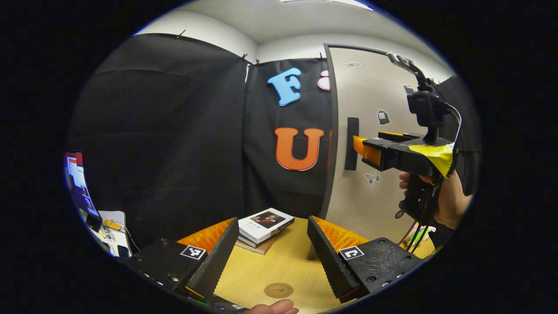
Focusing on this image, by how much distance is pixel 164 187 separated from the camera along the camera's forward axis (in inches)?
20.52

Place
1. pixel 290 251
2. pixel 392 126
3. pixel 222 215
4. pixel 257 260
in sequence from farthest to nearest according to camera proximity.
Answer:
pixel 222 215
pixel 290 251
pixel 257 260
pixel 392 126

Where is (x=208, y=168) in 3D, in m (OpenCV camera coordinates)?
(-0.407, 0.067, 0.735)

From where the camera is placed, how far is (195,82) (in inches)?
22.61

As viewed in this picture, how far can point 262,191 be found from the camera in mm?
926

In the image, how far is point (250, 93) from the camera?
0.924m

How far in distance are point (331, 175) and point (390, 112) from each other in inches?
10.61

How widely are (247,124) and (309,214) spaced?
2.605ft

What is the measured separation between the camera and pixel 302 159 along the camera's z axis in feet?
2.650

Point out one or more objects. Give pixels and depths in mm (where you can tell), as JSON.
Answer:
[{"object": "door", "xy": [370, 87], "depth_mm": 281}, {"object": "round coaster", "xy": [278, 290]}, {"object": "handle", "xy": [351, 143]}]

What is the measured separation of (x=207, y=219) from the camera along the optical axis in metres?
0.726

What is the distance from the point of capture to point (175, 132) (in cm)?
55.2

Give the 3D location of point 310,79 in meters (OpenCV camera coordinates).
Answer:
(0.222, -0.631, 0.806)

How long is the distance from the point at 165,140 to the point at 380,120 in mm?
858

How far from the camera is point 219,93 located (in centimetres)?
72.8

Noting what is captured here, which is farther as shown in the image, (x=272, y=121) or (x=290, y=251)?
(x=272, y=121)

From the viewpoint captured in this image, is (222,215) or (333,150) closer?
(333,150)

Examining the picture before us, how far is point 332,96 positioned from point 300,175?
578 mm
